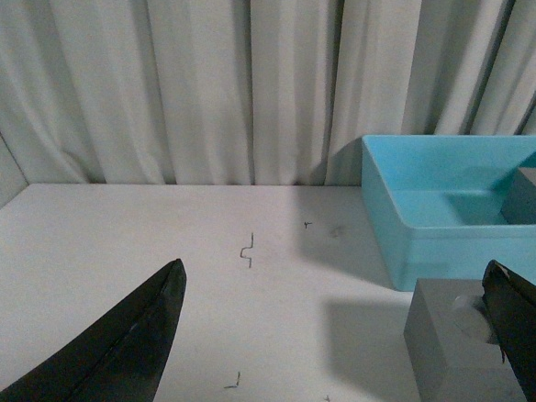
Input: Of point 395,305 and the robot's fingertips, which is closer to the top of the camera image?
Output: the robot's fingertips
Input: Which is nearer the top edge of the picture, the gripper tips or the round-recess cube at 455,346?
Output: the gripper tips
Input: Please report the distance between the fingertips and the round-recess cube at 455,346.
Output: 235 mm
